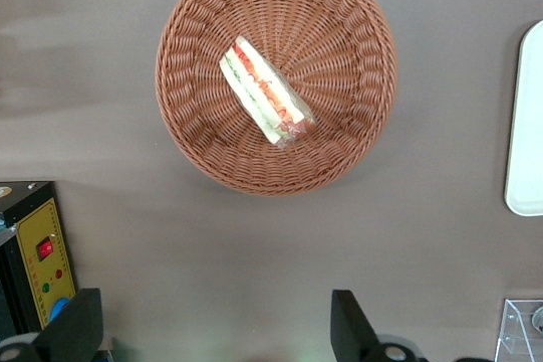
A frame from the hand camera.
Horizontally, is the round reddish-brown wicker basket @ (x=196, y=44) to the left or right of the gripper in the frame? left
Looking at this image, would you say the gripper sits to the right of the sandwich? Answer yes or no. no
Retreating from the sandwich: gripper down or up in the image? down
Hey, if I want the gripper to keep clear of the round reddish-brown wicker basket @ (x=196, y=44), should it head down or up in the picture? down
